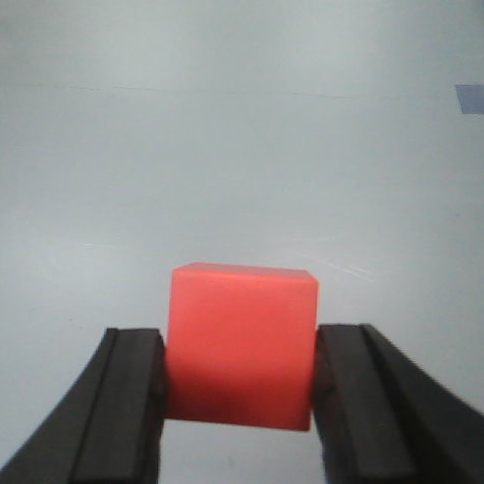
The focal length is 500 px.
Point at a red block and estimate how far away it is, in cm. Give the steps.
Location: (243, 322)
Edges: (167, 340), (313, 351)
Size in the image = √((313 - 167)² + (351 - 340)²) = 146 px
Real size ≈ 3.1 cm
Distance from the camera = focal length × real size / size in the image = 500 × 3.1 / 146 = 10.6 cm
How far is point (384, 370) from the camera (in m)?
0.091
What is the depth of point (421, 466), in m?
0.072
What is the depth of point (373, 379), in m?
0.090
